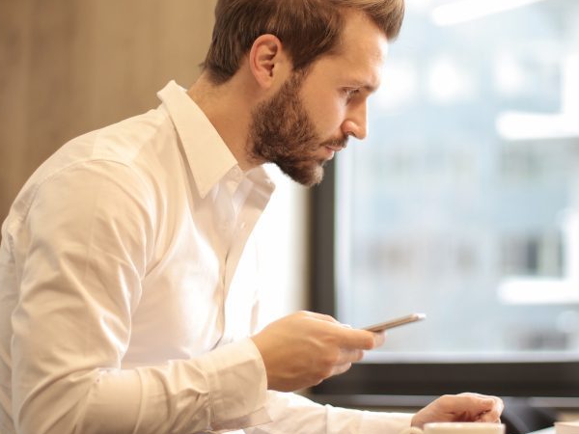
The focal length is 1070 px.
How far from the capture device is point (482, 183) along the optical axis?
308cm

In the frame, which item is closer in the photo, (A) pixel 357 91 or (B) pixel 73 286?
(B) pixel 73 286

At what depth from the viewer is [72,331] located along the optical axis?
1.23 metres

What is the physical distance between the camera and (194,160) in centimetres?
153

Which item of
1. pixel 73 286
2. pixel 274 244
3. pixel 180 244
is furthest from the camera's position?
pixel 274 244

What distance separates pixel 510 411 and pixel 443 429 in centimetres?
133

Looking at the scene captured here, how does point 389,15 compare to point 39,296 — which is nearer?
point 39,296

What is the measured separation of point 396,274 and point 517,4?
86 cm

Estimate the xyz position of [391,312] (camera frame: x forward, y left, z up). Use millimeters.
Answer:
(3127, -298, -281)

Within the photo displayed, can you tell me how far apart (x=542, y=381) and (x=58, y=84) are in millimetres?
1621

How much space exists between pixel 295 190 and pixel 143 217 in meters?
1.81

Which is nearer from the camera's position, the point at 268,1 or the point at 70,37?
the point at 268,1

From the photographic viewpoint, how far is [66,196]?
1.30 m

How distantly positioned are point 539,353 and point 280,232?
0.80 meters

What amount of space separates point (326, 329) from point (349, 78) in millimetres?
531

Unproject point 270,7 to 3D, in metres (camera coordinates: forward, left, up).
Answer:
(1.65, 0.03, 0.32)

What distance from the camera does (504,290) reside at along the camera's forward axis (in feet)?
9.89

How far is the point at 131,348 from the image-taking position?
1.44m

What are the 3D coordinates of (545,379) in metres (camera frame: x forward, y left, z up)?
(2.91, -0.70, -0.45)

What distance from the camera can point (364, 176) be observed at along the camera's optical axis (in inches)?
127

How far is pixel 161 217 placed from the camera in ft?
4.68

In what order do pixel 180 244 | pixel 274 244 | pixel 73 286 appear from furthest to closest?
pixel 274 244 > pixel 180 244 > pixel 73 286

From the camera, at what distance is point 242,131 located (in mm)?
1638
